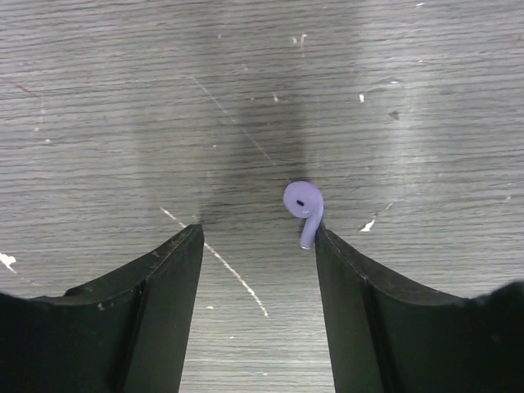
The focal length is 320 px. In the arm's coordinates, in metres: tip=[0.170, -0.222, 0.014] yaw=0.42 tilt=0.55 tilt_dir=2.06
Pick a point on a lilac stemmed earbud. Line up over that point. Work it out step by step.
Lilac stemmed earbud: at (303, 196)
Spot straight below the gripper: (257, 230)
Offset right in the picture ≈ 0.020 m
Offset up in the picture ≈ 0.021 m
Picture right, in the arm's axes = (cos(yaw), sin(yaw)) = (cos(0.42), sin(0.42)) = (0.913, 0.408)
Picture up, in the arm's axes = (-sin(yaw), cos(yaw)) = (-0.408, 0.913)
Move = offset right · picture right + offset up · picture up = 0.020 · (0.913, 0.408) + 0.021 · (-0.408, 0.913) = (0.010, 0.027) m
Goal = tip + move = (0.170, -0.222) + (0.010, 0.027) = (0.180, -0.195) m
Distance to move = √(0.010² + 0.027²) = 0.029 m
Lined up before the move (within 0.02 m)? 0.029 ≥ 0.02, so no
